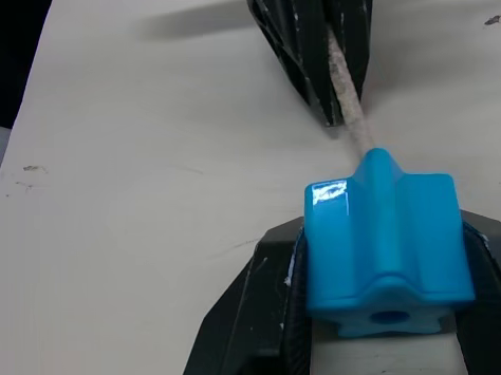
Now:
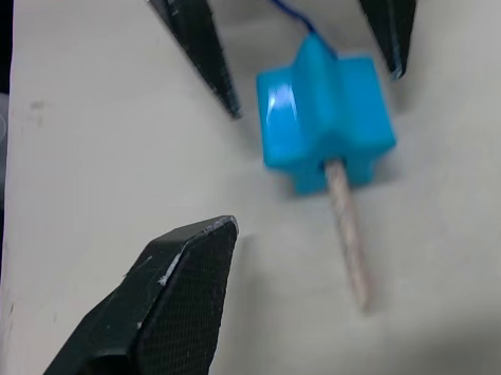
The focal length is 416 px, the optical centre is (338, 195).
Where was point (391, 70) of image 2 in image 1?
moved
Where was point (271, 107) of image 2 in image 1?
moved
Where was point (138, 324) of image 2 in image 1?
on the gripper
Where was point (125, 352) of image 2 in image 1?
on the gripper
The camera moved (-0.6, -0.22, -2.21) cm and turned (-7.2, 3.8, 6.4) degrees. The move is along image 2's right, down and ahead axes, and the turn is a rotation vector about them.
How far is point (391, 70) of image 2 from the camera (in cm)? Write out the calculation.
In image 1: it moved, so can't triangulate
Estimated depth ≈ 11.3 cm
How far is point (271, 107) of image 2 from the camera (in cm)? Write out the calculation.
In image 1: it moved, so can't triangulate
Estimated depth ≈ 11.1 cm
